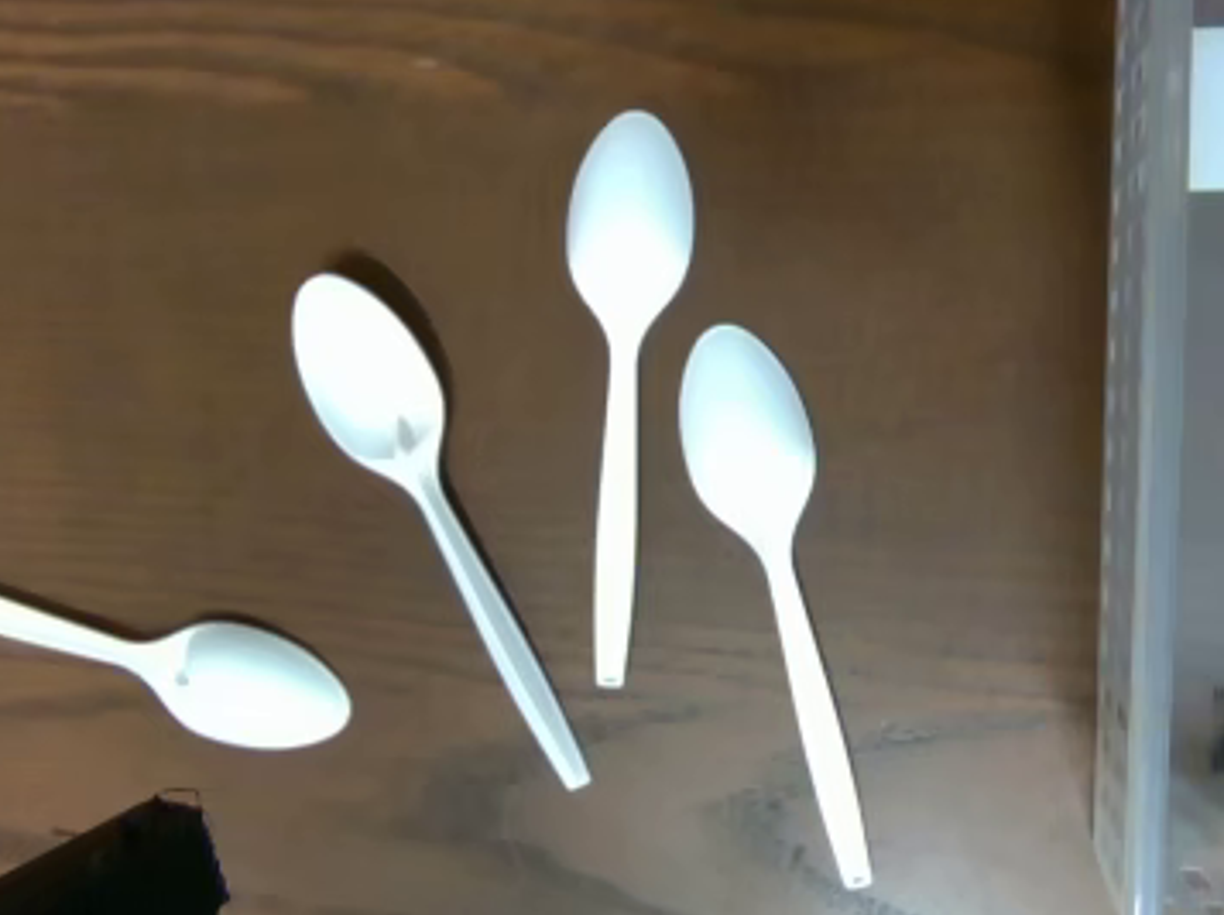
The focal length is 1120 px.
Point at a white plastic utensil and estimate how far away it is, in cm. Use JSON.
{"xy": [368, 378], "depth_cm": 32.5}
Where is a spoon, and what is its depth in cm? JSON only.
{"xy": [241, 680], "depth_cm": 34.1}
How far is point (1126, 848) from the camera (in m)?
0.241
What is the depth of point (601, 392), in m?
0.329
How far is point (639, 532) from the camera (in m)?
0.330
